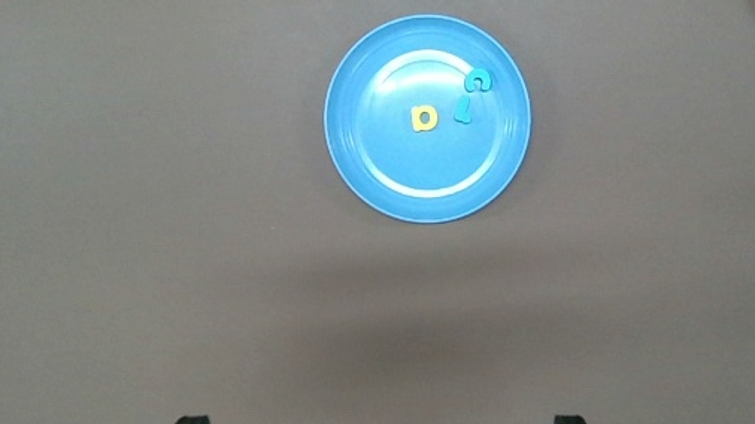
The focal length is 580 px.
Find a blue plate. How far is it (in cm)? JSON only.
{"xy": [427, 120], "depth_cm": 57.2}
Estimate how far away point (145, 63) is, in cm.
57.5
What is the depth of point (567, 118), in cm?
57.6
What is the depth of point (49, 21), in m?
0.570
